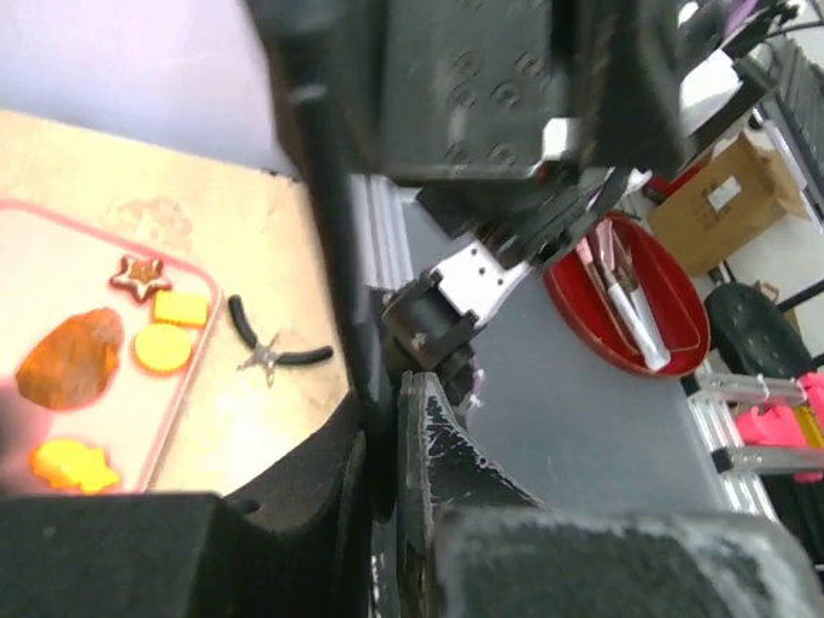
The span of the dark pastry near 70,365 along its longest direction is 9.3 centimeters.
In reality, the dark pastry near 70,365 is 6.1 centimeters wide.
